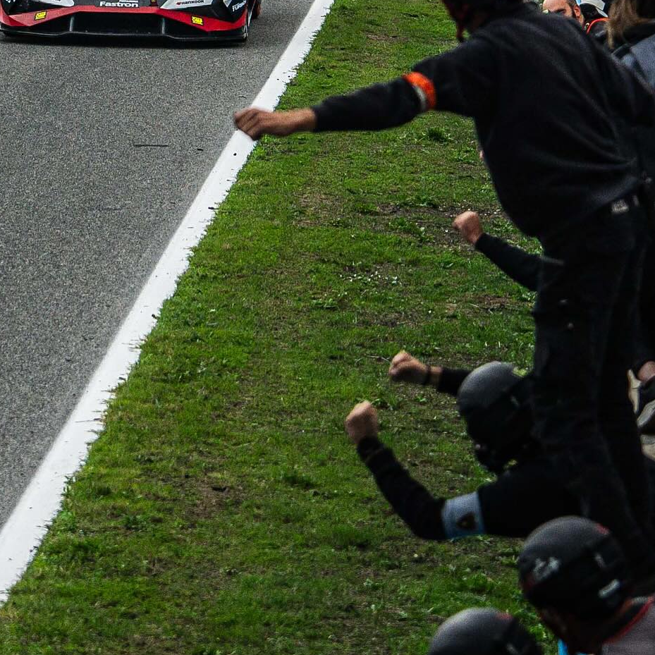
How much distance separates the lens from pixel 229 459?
15.8m

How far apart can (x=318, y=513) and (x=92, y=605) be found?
76.3 inches

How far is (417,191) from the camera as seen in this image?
2515cm

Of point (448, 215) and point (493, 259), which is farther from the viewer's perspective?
point (448, 215)

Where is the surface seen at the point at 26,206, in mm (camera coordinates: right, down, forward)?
(-2077, -832, 23364)

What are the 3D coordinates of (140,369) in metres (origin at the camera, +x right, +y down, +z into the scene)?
(-0.99, 0.22, 17.88)

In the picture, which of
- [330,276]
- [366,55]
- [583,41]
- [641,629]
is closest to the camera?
[641,629]

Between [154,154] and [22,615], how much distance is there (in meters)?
13.7

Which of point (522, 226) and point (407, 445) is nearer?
point (522, 226)

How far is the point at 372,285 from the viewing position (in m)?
21.0

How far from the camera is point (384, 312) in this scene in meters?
20.0

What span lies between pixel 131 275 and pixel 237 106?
8.23 metres

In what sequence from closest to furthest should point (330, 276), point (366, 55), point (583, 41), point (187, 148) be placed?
point (583, 41) → point (330, 276) → point (187, 148) → point (366, 55)

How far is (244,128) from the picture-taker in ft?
31.4

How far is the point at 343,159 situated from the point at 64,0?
21.3 feet

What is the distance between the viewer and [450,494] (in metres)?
15.0

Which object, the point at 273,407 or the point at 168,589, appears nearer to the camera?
the point at 168,589

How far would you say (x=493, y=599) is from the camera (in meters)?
13.0

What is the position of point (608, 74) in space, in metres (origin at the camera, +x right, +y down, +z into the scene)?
(0.90, -0.82, 10.92)

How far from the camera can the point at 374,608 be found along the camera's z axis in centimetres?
1303

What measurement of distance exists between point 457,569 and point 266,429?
2.95 metres

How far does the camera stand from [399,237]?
23.0 metres

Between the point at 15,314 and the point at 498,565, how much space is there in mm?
6249
